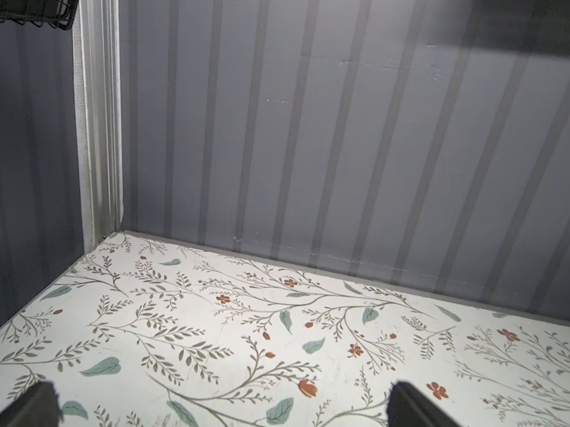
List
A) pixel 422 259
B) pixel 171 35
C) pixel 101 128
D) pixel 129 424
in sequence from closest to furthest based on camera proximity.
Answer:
1. pixel 129 424
2. pixel 171 35
3. pixel 101 128
4. pixel 422 259

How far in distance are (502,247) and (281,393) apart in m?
0.348

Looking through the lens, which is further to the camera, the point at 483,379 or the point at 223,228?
the point at 223,228

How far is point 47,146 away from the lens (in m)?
0.373

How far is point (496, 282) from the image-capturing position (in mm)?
508

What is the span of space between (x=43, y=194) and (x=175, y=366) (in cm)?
26.1

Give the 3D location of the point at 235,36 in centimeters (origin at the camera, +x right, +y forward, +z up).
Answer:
(-6.3, 41.3, 20.4)

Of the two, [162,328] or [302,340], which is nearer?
[162,328]

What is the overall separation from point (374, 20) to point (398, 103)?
9.1 cm

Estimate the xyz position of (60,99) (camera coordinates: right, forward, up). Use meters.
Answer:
(-0.281, 0.384, 0.134)

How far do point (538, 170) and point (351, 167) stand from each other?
203 mm

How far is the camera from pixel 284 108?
44.2 cm

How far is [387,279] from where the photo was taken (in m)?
0.518

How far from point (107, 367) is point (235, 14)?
382 mm

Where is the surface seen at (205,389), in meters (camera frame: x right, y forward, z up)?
(-0.066, 0.277, -0.134)

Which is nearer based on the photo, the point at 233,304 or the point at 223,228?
the point at 233,304

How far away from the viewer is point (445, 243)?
0.494 meters

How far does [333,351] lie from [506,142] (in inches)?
11.88

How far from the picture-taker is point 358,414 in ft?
0.960

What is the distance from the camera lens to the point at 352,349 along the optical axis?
1.171 feet

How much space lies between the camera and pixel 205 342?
0.320 metres

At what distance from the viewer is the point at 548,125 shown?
438mm

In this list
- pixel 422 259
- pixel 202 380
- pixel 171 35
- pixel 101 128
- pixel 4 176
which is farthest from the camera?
pixel 422 259
